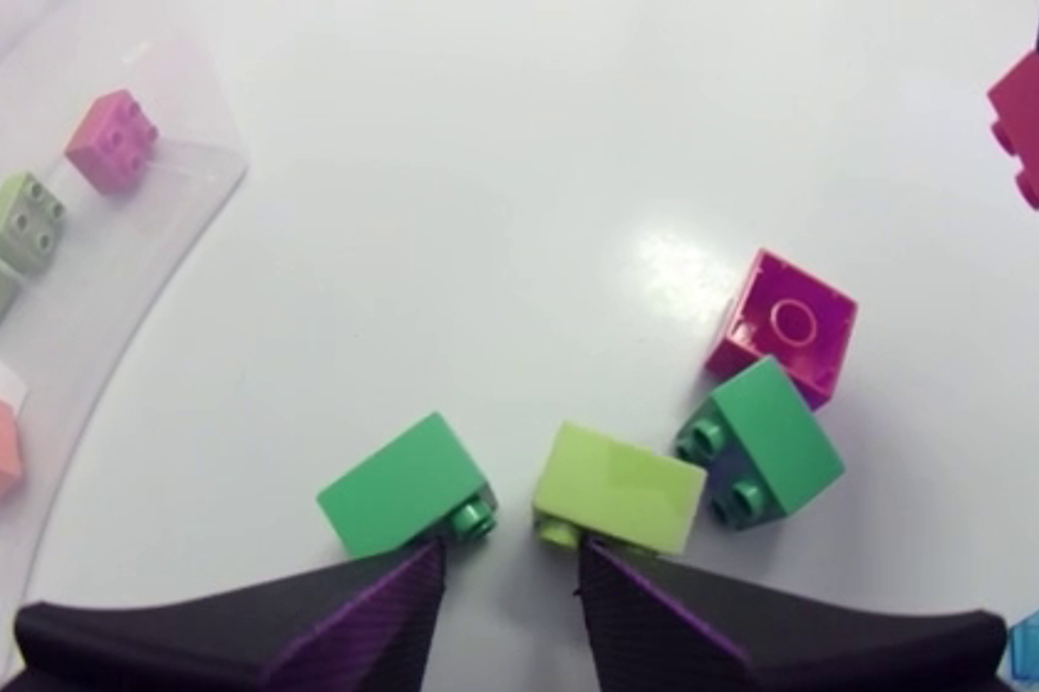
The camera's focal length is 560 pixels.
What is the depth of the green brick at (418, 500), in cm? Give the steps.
Actual size ~ 3.0 cm
Endpoints: (350, 549), (472, 463)
Size in pixels = sqrt((472 - 350)**2 + (549 - 463)**2) = 149 px
Depth = focal length * actual size / size in pixels = 560 * 3.0 / 149 = 11.3 cm
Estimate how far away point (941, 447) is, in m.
0.136
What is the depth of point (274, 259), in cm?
16.6
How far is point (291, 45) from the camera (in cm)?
20.6
